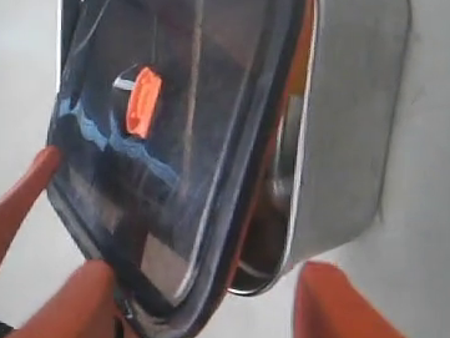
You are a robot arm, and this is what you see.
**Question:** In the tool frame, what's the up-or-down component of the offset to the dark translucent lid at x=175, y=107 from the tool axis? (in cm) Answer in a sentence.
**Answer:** Go 0.3 centimetres up.

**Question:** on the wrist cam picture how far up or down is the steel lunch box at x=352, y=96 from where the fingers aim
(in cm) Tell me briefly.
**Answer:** About 0.7 centimetres up.

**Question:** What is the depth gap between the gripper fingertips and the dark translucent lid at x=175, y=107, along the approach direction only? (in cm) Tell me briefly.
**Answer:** 12.2 centimetres or so.

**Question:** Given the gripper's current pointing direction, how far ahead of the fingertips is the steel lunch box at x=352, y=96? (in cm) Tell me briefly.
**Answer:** The steel lunch box at x=352, y=96: 12.4 centimetres.

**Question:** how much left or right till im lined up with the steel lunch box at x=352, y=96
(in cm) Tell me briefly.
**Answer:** Approximately 5.6 centimetres to the right.

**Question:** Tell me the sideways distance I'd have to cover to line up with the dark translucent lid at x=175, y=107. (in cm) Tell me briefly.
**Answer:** Looks like 1.2 centimetres to the left.

